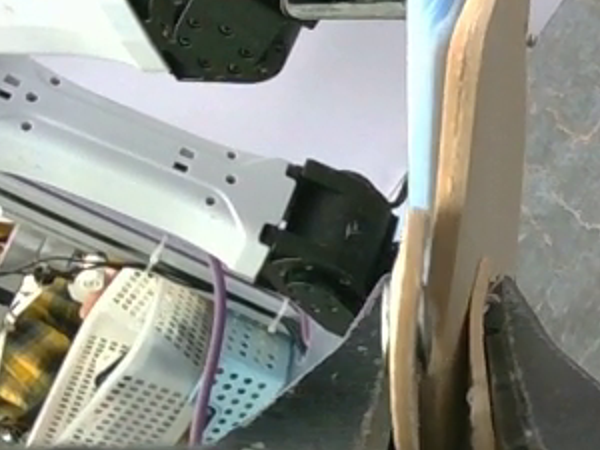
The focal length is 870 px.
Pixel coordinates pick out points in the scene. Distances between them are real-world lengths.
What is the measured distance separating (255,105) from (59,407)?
445mm

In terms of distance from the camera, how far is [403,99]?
2.772 ft

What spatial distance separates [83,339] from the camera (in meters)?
1.155

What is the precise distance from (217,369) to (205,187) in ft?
1.242

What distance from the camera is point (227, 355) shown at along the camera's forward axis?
35.58 inches

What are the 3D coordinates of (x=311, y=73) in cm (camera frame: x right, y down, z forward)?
(1.4, -14.6, 83.6)

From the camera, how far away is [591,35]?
24.01 inches

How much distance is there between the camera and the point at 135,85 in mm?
849

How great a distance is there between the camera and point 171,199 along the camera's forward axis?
0.525 metres

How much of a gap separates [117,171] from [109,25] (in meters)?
0.146

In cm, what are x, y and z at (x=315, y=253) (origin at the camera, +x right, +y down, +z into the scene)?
(1.1, 1.6, 52.2)

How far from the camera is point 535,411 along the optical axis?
8.5 centimetres

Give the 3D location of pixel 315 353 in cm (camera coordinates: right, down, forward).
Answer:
(1.9, 13.0, 89.8)

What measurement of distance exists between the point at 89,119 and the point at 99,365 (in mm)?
636

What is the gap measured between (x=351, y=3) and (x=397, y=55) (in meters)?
0.616

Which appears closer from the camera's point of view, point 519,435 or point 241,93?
point 519,435

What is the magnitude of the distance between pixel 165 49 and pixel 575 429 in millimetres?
330

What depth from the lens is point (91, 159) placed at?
0.520m

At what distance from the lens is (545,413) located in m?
0.085
